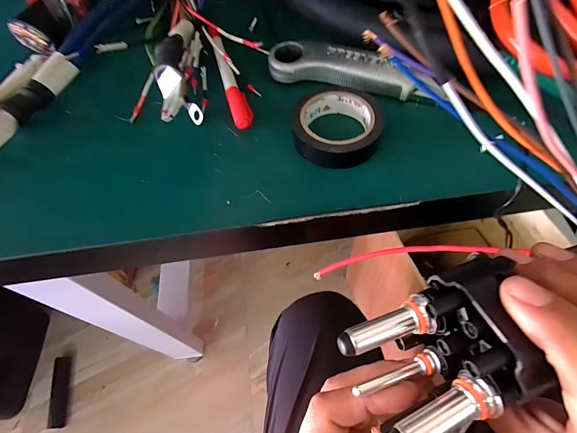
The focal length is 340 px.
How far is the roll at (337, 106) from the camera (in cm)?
24.6
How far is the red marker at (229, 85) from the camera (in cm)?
28.3
